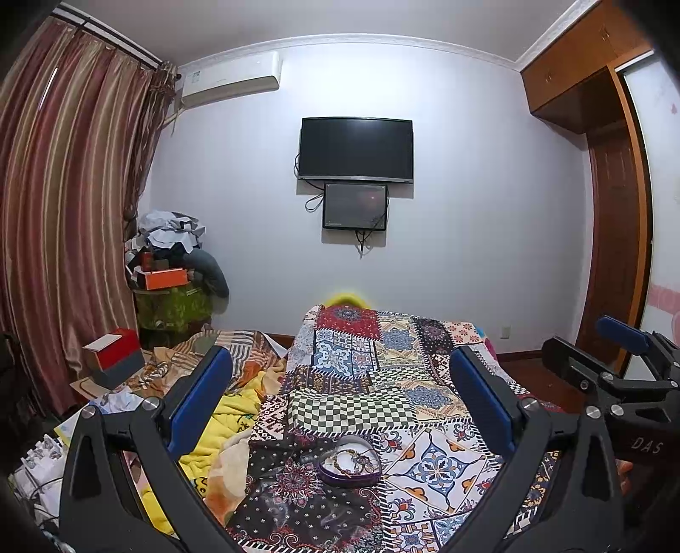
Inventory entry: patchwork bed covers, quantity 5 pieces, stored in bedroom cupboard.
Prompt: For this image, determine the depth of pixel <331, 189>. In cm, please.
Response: 157

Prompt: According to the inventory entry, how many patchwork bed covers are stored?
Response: 5 pieces

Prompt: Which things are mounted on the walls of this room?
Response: An air conditioner, a large dark screen and a smaller dark screen below it are mounted on the walls.

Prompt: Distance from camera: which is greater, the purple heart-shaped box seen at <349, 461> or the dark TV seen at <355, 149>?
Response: dark TV

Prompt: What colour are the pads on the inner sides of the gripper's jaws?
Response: Dark blue

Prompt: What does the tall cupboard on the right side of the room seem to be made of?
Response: Brown wood

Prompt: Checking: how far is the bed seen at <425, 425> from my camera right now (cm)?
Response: 42

